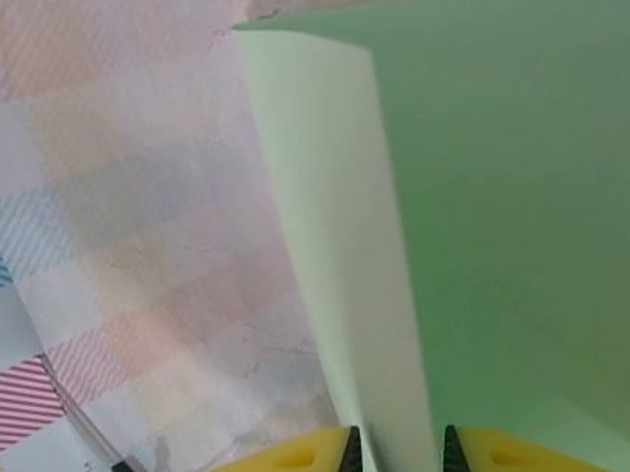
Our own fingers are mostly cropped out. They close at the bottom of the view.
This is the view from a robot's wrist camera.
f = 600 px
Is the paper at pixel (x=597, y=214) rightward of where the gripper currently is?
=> yes
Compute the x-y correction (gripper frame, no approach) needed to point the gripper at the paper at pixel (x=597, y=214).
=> Right: 1.0 in, up: 1.5 in.
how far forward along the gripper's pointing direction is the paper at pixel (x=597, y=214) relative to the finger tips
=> 0.2 in.
